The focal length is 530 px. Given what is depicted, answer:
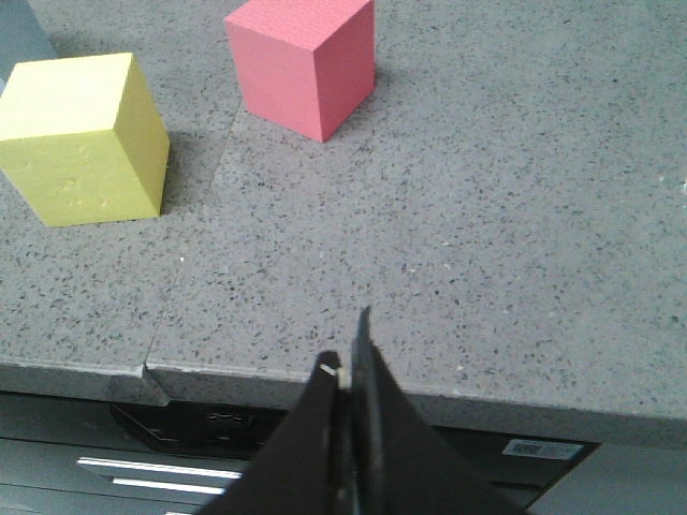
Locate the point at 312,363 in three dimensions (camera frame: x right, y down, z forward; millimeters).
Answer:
(-12, 52, 232)

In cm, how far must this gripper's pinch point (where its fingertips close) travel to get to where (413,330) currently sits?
12.6

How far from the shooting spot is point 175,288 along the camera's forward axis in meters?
0.259

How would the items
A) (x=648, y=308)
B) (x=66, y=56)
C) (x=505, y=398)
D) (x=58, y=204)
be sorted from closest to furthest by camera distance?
1. (x=505, y=398)
2. (x=648, y=308)
3. (x=58, y=204)
4. (x=66, y=56)

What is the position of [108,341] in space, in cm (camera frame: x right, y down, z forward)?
(-10.6, 4.4, 24.3)

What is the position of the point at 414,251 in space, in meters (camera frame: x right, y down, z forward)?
(0.038, 0.003, 0.265)

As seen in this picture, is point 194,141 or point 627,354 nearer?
point 627,354

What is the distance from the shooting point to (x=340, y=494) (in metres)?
0.075

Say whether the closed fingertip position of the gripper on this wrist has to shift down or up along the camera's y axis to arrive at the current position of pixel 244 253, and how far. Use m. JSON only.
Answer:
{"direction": "up", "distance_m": 0.027}

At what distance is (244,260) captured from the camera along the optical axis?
0.267 m

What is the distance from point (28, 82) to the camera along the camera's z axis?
261 mm

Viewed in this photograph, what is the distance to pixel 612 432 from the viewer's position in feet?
0.749

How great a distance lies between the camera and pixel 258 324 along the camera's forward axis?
24.5cm

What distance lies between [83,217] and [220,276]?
84mm

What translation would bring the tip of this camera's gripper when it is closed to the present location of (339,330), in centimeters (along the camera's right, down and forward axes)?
(-0.3, 0.7, 12.4)

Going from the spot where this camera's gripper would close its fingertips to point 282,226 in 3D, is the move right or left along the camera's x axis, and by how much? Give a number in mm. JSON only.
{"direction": "left", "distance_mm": 33}

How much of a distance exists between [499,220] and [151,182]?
0.601ft

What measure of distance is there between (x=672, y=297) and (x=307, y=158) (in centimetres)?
19.7

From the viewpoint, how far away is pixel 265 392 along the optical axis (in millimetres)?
241

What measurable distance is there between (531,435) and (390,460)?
0.640ft

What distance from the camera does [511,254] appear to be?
261 millimetres

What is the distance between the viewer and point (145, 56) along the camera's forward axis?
0.378m

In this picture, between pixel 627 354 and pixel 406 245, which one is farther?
pixel 406 245

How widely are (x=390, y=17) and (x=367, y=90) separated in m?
0.095

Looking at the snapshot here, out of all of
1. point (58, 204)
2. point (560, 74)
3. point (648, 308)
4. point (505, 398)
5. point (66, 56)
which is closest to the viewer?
point (505, 398)

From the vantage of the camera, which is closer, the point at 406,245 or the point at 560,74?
the point at 406,245

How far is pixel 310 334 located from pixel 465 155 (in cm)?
14.1
